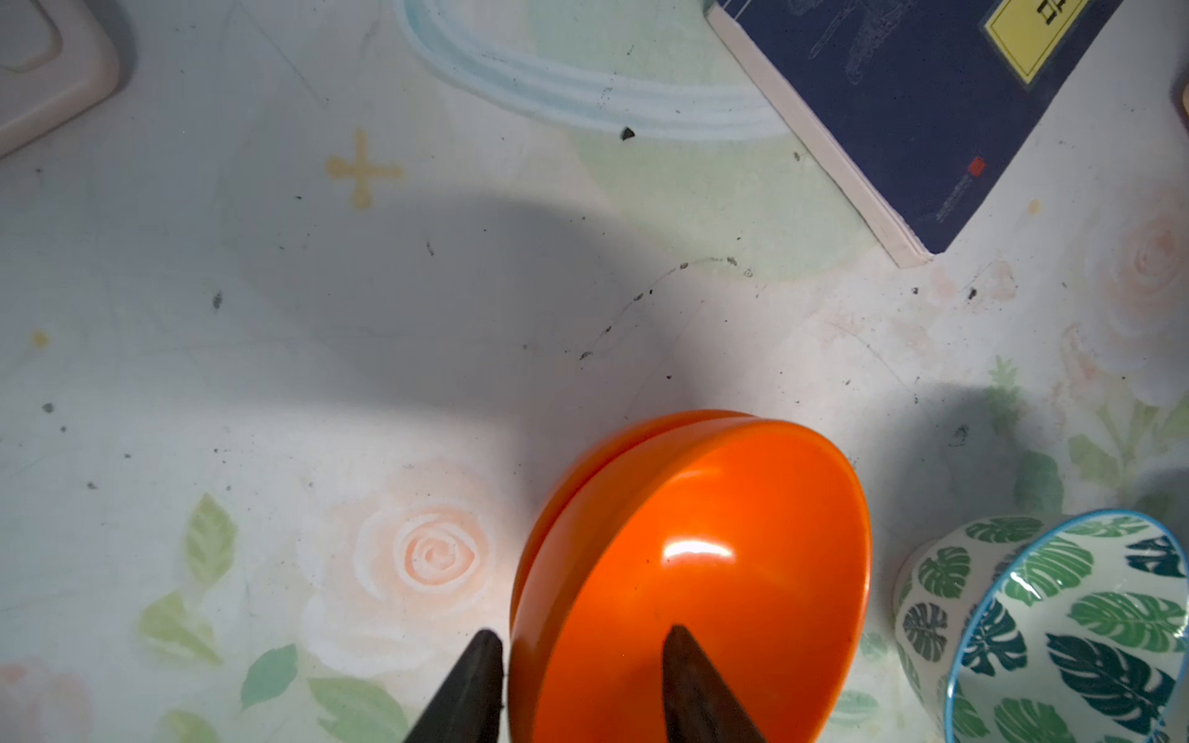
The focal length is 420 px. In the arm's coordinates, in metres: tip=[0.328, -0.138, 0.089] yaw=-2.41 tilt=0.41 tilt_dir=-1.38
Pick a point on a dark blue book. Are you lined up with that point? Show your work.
Dark blue book: pixel (914, 88)
Spot straight below the gripper: (544, 498)
Offset right in the image ≈ 0.143 m
Offset up in the image ≈ 0.149 m
Image right, in the arm's axes = (cos(yaw), sin(yaw)) = (cos(-2.41), sin(-2.41)) = (-0.744, -0.668)
Image up, in the arm's axes = (-sin(yaw), cos(yaw)) = (0.668, -0.744)
Move = offset right × image right + offset up × image up = 0.143 × (-0.744, -0.668) + 0.149 × (0.668, -0.744) = (-0.007, -0.206) m
Target = tip + move = (0.328, -0.138) + (-0.007, -0.206) = (0.321, -0.344) m
Distance to move = √((-0.007)² + (-0.206)²) = 0.206 m
Lined up (within 0.02 m)? 0.206 ≥ 0.02, so no
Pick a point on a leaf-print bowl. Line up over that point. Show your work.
Leaf-print bowl: pixel (1042, 617)
Spot straight below the gripper: (544, 498)
Offset right in the image ≈ 0.242 m
Offset up in the image ≈ -0.069 m
Image right, in the arm's axes = (cos(yaw), sin(yaw)) = (cos(-2.41), sin(-2.41)) = (-0.744, -0.668)
Image up, in the arm's axes = (-sin(yaw), cos(yaw)) = (0.668, -0.744)
Move = offset right × image right + offset up × image up = 0.242 × (-0.744, -0.668) + (-0.069) × (0.668, -0.744) = (-0.226, -0.110) m
Target = tip + move = (0.328, -0.138) + (-0.226, -0.110) = (0.102, -0.248) m
Distance to move = √((-0.226)² + (-0.110)²) = 0.251 m
Already lined up (within 0.02 m)? 0.251 ≥ 0.02, so no
